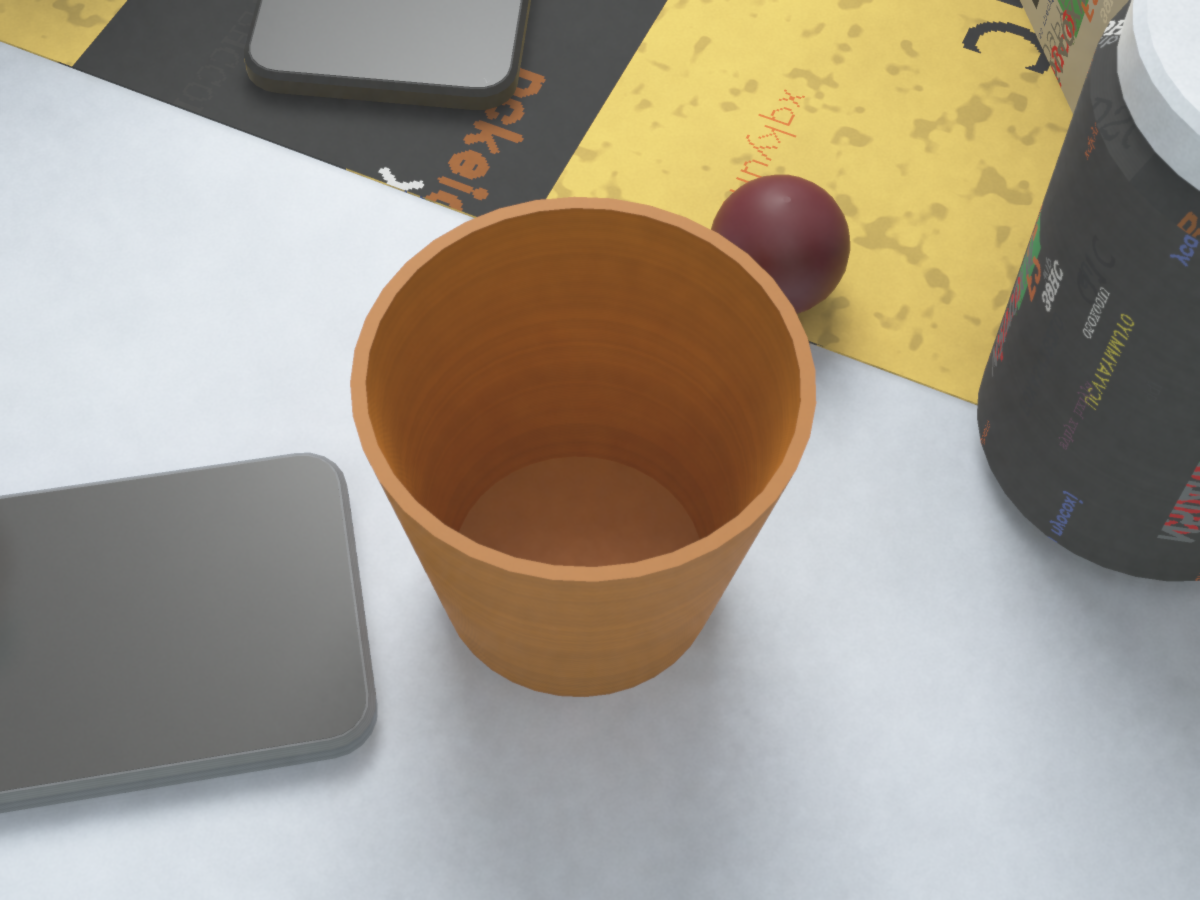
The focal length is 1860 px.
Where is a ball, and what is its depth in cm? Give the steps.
Location: (789, 235)
Edge pixels: (743, 185), (840, 280)
Size in pixels = √((840 − 743)² + (280 − 185)²) = 136 px
Physical size ≈ 3.3 cm
Distance from the camera = focal length × physical size / size in pixels = 1860 × 3.3 / 136 = 45.1 cm
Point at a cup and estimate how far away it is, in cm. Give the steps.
Location: (582, 430)
Edge pixels: (492, 212), (704, 624)
Size in pixels = √((704 − 492)² + (624 − 212)²) = 463 px
Physical size ≈ 9.7 cm
Distance from the camera = focal length × physical size / size in pixels = 1860 × 9.7 / 463 = 39.0 cm
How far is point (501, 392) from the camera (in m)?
0.416
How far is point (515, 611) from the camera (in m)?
0.360
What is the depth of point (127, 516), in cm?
42.3
